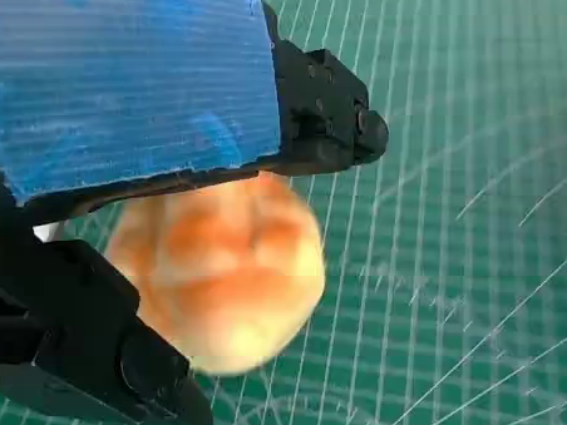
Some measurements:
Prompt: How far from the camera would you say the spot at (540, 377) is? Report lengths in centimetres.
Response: 16.7 cm

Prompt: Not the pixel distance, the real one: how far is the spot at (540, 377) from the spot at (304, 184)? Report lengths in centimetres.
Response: 11.9 cm

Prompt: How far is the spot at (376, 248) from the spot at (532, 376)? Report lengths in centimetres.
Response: 7.3 cm

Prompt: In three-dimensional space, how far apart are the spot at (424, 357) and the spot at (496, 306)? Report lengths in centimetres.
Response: 3.5 cm

